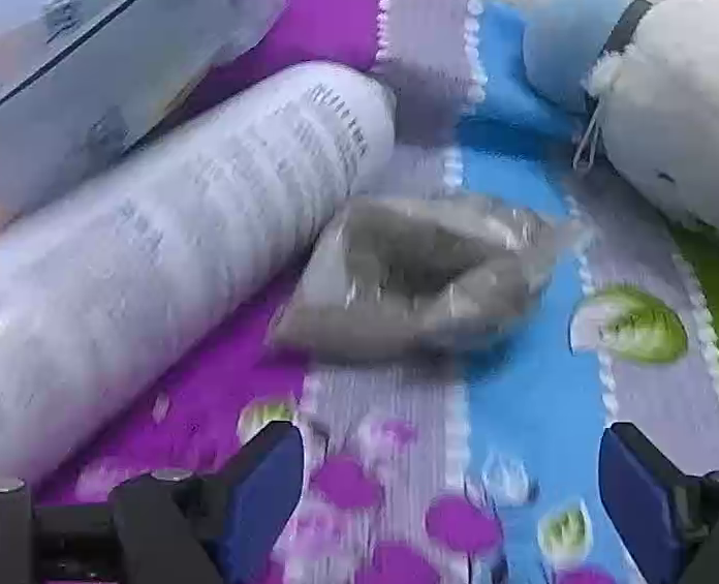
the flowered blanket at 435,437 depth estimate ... 22 centimeters.
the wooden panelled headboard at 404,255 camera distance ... Not in the image.
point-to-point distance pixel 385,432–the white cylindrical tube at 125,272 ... 8 centimeters.
